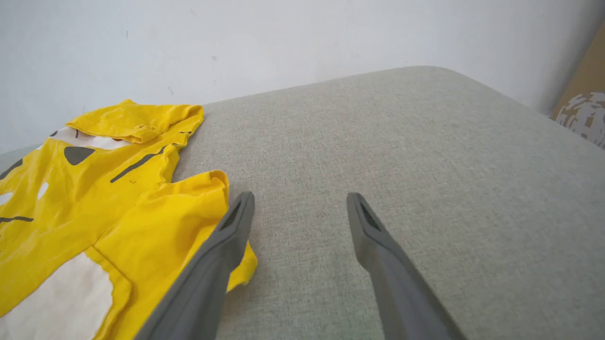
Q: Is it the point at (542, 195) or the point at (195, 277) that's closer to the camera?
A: The point at (195, 277).
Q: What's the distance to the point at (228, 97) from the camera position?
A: 556mm.
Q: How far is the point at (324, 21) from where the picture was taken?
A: 473mm.
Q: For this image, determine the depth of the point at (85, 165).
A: 227mm.
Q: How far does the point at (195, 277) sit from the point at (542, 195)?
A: 233mm.
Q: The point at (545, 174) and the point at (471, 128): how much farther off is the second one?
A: 54mm.
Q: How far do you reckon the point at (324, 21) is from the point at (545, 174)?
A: 447mm.
